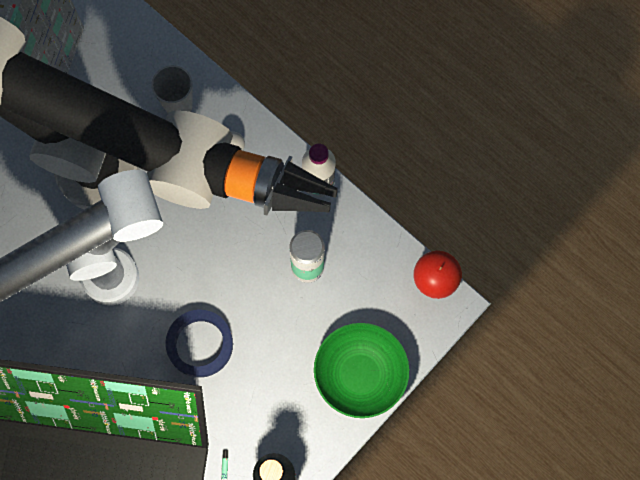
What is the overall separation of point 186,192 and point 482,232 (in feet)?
4.369

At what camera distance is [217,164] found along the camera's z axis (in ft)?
4.955

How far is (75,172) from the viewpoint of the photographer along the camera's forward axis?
5.132 feet

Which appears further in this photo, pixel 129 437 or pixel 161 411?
pixel 129 437

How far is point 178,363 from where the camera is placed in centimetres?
164.1

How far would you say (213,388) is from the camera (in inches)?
65.14

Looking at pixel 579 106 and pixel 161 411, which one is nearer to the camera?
pixel 161 411

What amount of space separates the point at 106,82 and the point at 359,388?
0.674 m

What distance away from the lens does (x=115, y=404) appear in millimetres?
1516

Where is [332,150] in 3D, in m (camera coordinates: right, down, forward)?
(0.033, -0.235, 2.756)

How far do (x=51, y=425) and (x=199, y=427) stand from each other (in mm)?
245

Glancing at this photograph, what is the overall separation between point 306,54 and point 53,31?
1226mm

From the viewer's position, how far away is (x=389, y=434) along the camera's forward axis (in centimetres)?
256.3

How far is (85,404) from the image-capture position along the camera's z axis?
1.530 meters

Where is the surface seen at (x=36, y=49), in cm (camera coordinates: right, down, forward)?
(-43.9, -29.5, 162.5)

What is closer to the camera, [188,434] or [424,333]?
[188,434]

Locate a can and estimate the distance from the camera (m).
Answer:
(307, 256), 1.573 m

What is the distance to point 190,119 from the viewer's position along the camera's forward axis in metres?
1.522
